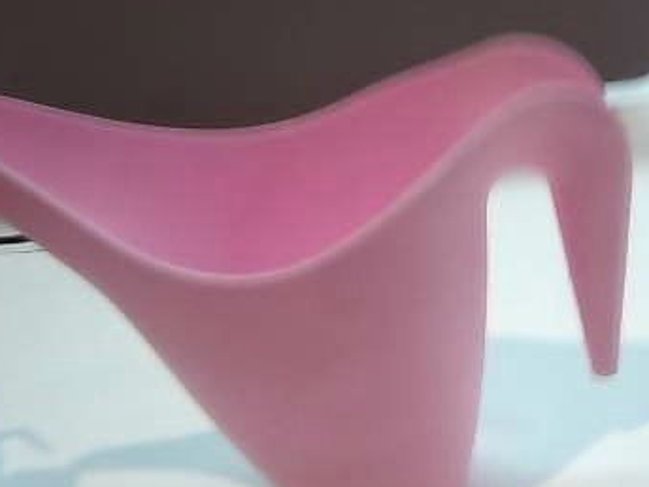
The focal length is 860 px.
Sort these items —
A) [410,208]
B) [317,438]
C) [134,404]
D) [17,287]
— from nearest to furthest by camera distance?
1. [410,208]
2. [317,438]
3. [134,404]
4. [17,287]

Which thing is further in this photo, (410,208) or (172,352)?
(172,352)

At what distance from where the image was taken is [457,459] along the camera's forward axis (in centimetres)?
38.7

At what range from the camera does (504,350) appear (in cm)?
50.3

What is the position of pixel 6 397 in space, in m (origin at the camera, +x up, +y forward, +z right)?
(-0.104, 0.601, -0.213)

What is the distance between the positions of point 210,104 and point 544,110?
53.8 centimetres

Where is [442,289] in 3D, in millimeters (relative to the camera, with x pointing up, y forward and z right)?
(-17, 309, 43)

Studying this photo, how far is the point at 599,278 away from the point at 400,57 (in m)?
0.415

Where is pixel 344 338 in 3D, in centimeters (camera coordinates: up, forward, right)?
(-3.4, 30.1, 0.7)

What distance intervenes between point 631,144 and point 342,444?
0.427 m

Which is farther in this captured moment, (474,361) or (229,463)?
(229,463)

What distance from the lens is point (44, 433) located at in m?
0.558

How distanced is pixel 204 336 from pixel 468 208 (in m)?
0.101

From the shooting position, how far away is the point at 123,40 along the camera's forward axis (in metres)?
0.776

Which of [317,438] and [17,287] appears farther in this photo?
[17,287]

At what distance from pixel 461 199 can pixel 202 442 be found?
0.282 m

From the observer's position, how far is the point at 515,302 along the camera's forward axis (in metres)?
0.536

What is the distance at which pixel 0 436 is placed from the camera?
1.860 feet

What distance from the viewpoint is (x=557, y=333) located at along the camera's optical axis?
501mm

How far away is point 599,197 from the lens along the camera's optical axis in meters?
0.320

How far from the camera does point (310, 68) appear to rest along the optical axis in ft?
2.457

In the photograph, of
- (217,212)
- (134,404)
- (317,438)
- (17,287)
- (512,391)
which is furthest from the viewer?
(17,287)

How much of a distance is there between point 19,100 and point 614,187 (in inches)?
25.80
